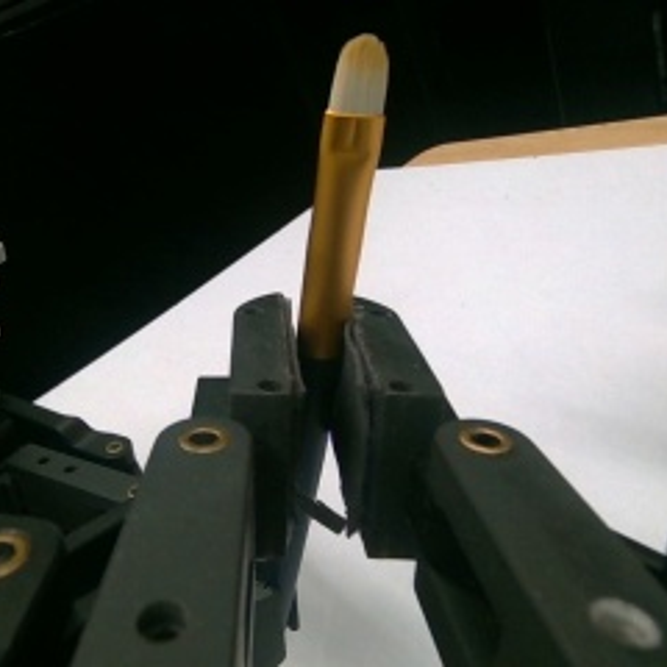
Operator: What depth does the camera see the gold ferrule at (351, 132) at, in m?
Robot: Close to 0.089 metres.
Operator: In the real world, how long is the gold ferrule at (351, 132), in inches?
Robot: It's 1.5 inches long.
